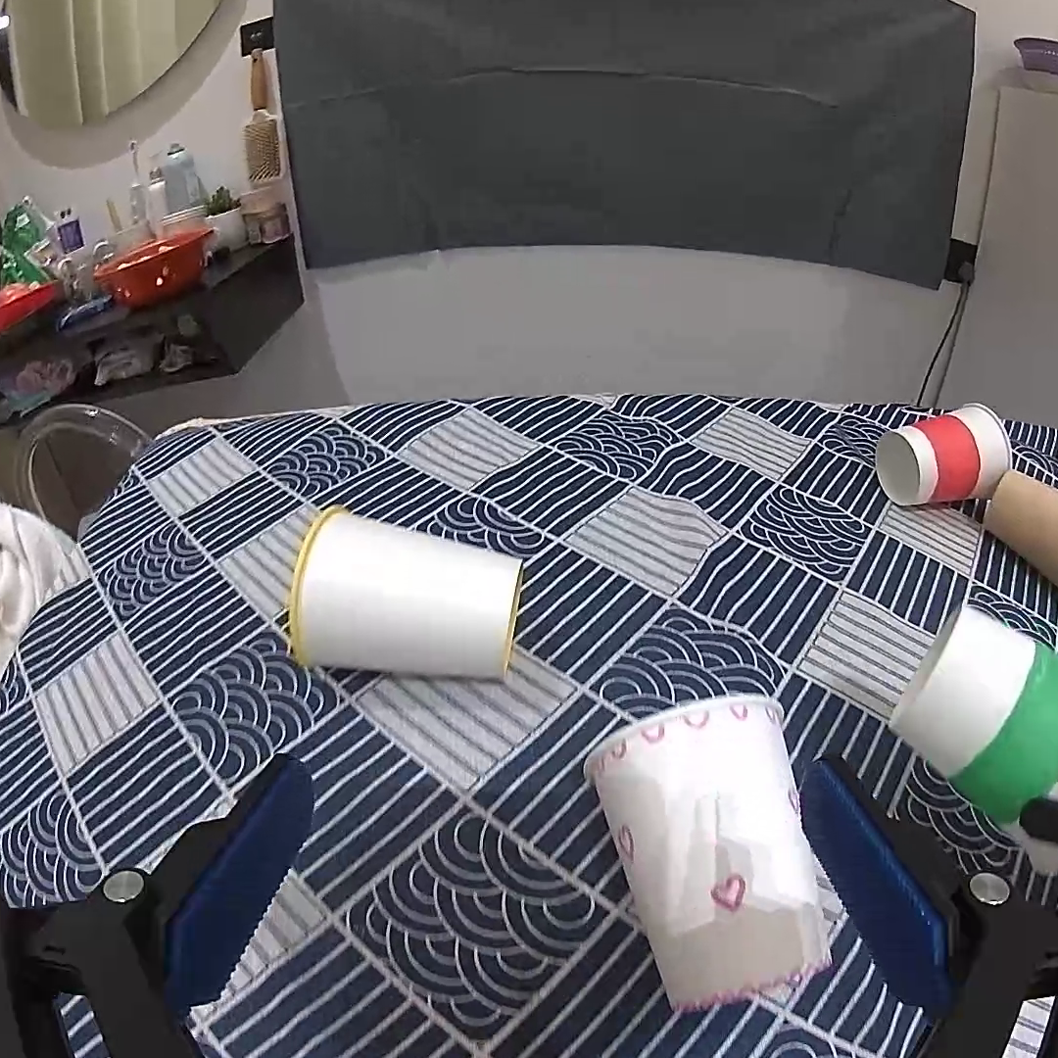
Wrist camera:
Operator: From the viewpoint of someone facing the lens, which side is the yellow-lined cup located at x=378, y=596 on when compared to the brown cup located at x=1042, y=521, left or right?
Robot: right
Operator: Knock the brown cup located at x=1042, y=521 into the yellow-lined cup located at x=378, y=596: which way does the yellow-lined cup located at x=378, y=596 go on camera, right or left?
Robot: left
